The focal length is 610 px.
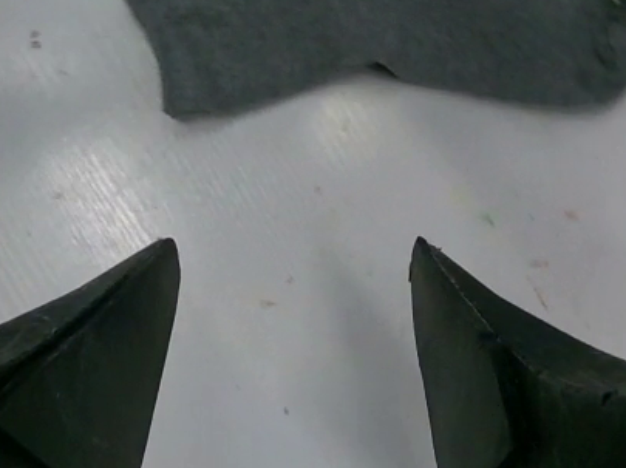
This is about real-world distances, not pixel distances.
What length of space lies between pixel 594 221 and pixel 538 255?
0.102 ft

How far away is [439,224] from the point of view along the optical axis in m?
0.28

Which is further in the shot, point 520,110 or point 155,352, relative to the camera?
point 520,110

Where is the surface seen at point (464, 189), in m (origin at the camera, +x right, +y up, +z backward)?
(0.070, 0.021, -0.282)

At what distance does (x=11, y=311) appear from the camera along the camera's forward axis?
0.28m

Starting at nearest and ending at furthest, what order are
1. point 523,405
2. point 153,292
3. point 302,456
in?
point 523,405
point 153,292
point 302,456

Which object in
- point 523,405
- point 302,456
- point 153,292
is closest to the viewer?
point 523,405

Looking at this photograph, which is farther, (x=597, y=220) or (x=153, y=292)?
(x=597, y=220)

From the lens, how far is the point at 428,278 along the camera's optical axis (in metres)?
0.13

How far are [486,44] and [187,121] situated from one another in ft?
0.48

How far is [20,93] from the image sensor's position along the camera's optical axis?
27.8cm

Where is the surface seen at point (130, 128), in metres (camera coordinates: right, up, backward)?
(-0.085, 0.049, -0.279)

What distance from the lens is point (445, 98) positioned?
282mm

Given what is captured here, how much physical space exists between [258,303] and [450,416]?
0.18 metres

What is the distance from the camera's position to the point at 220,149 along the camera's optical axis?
280 mm

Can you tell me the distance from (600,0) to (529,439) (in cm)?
26.6

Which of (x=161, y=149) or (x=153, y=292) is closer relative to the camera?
(x=153, y=292)

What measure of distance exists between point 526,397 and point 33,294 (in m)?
0.26

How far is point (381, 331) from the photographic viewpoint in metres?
0.28

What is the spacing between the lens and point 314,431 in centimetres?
27.8

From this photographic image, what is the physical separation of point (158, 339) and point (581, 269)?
8.52 inches

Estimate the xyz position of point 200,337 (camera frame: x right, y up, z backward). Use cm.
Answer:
(-5.1, -4.6, -27.8)

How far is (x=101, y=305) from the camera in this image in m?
0.10
